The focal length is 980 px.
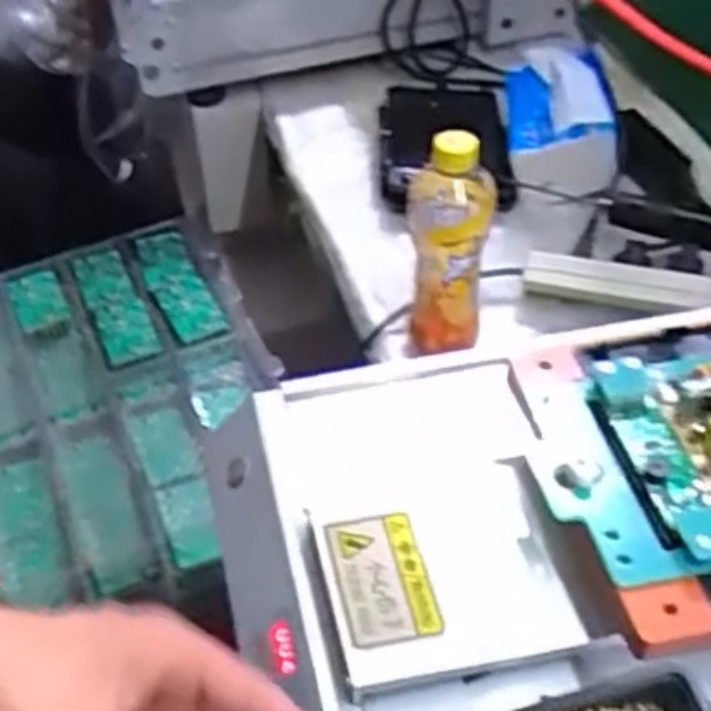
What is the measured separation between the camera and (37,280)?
1186 mm

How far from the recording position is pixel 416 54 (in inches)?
47.04

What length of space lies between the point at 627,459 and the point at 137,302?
74.6 cm

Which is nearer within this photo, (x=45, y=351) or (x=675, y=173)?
(x=675, y=173)

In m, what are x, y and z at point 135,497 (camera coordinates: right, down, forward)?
(-0.231, 0.150, 1.012)

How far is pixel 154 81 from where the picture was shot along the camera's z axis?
44.45 inches

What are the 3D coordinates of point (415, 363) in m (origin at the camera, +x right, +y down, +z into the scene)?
(0.040, 0.006, 0.692)

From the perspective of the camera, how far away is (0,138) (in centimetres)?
142.7

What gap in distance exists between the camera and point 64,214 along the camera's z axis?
4.727 ft

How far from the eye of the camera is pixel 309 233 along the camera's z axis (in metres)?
1.010

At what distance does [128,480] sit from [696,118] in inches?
30.59

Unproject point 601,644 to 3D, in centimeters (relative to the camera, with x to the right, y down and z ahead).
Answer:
(12.9, 15.3, 53.1)

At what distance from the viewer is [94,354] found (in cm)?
111.0

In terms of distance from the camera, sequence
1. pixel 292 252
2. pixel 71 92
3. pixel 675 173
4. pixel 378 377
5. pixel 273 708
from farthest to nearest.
pixel 71 92 → pixel 292 252 → pixel 675 173 → pixel 378 377 → pixel 273 708

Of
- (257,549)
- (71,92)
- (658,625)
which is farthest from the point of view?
(71,92)

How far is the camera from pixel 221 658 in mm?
374

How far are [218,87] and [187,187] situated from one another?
0.922 feet

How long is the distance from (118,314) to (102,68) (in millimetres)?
581

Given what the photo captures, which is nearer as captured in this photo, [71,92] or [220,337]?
[220,337]

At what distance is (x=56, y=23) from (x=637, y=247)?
1062mm

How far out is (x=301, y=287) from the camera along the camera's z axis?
1321 mm

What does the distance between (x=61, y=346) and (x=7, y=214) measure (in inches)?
15.78
